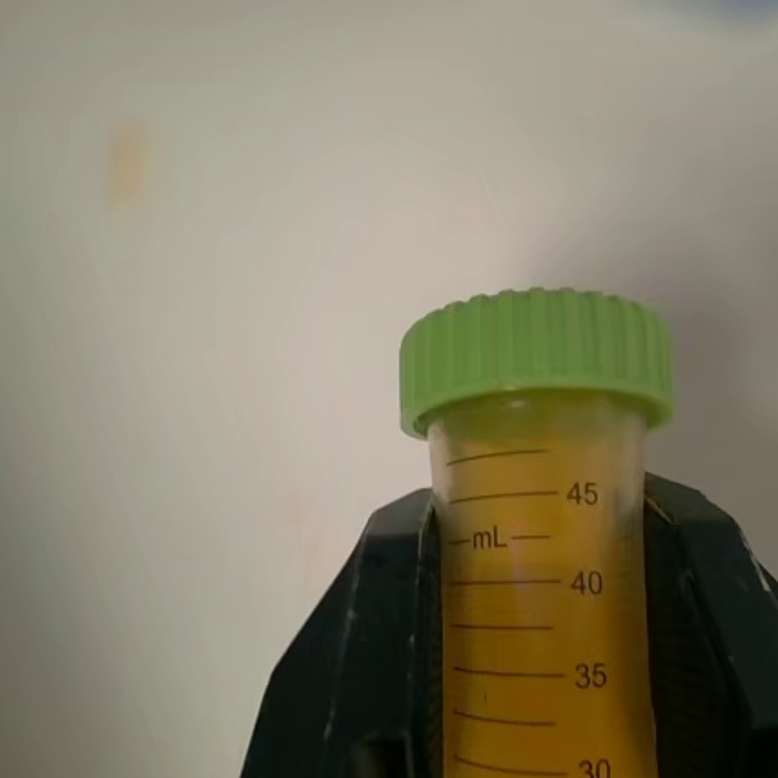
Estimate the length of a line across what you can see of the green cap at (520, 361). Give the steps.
Physical span: about 3.3 cm
Edges: (400, 367), (668, 354)
Span in pixels = sqrt((668 - 400)^2 + (367 - 354)^2) = 268 px
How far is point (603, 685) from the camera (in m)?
0.08
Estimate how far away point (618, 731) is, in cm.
7.9
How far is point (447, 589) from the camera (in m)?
0.09
